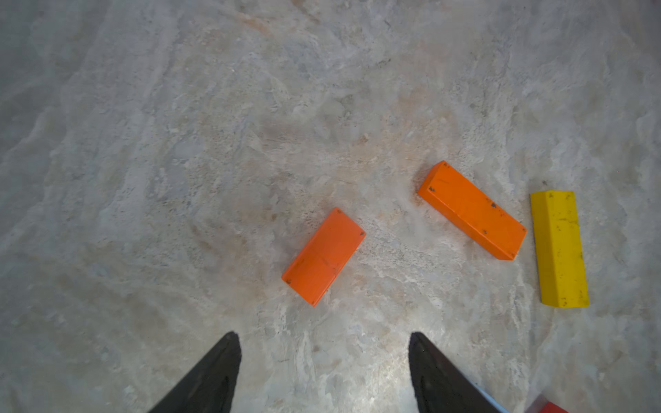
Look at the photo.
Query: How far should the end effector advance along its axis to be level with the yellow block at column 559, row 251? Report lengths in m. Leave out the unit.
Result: 0.096
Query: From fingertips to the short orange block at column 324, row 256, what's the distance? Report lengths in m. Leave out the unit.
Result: 0.069
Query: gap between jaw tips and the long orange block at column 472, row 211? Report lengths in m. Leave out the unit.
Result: 0.156
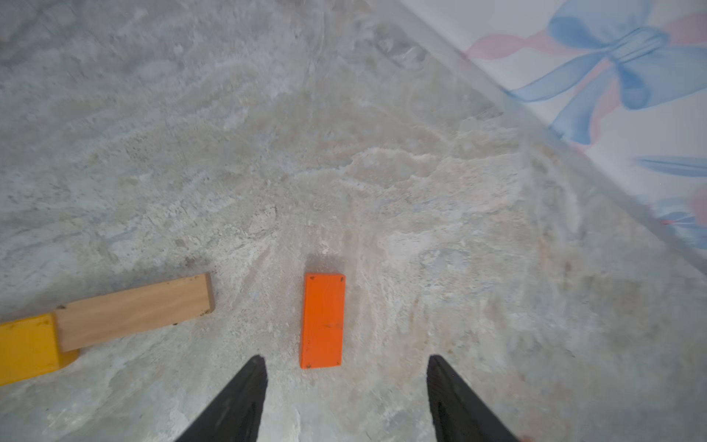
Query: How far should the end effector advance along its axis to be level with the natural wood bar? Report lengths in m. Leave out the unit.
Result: 0.044
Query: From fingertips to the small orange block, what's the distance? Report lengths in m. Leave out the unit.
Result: 0.081
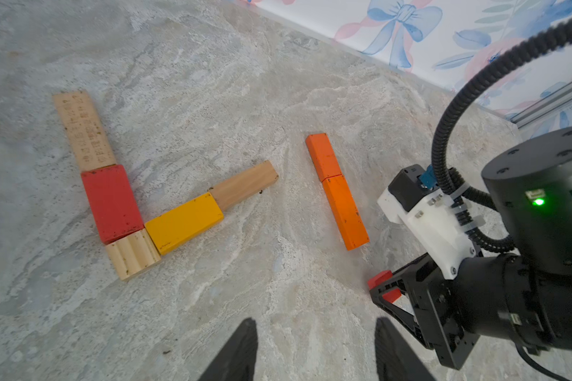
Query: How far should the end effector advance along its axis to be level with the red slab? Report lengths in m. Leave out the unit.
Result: 0.115
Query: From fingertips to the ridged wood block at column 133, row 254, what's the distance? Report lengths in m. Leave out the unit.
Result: 0.185
